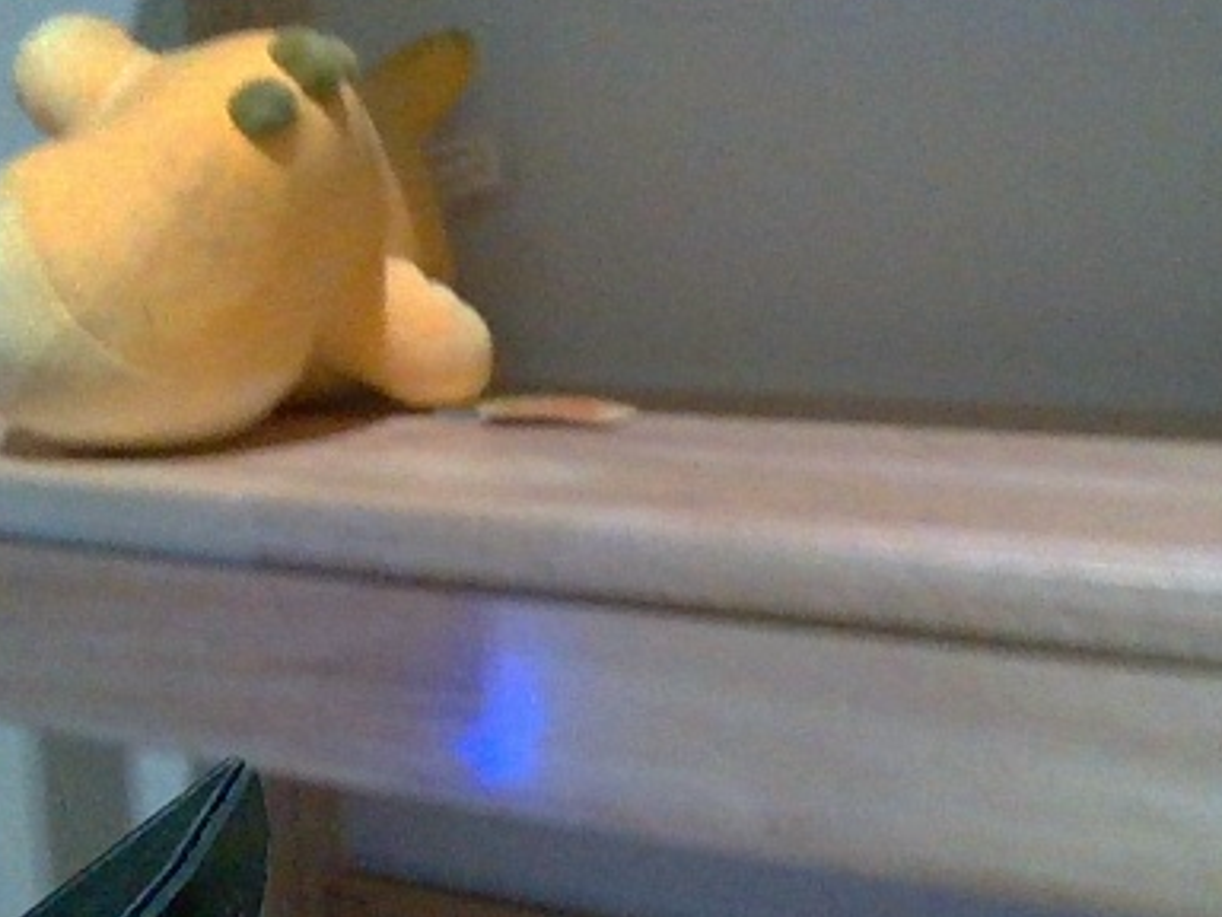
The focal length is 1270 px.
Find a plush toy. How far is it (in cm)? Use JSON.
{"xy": [214, 249], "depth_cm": 36.4}
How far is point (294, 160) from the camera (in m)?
0.375
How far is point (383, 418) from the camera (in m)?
0.467
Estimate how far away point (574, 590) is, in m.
0.300
